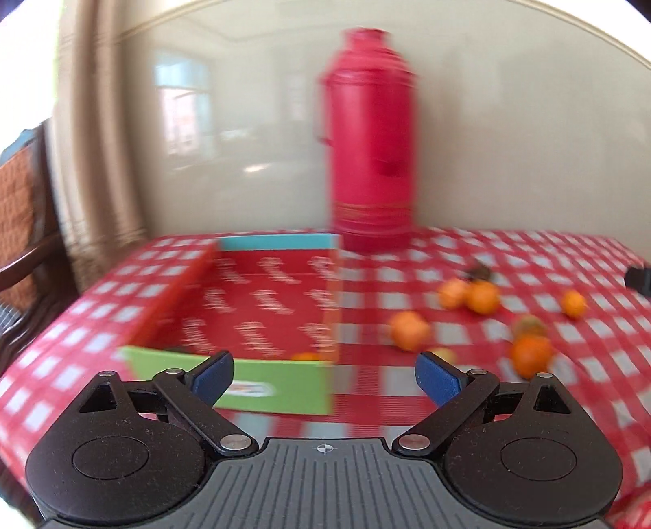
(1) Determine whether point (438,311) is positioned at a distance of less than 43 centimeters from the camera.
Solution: yep
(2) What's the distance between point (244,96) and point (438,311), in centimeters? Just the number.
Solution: 52.1
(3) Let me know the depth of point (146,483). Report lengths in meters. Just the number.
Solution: 0.042
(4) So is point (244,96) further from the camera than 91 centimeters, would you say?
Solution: nope
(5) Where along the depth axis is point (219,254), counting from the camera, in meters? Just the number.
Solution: 0.401
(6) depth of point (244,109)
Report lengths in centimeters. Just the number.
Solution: 51.7
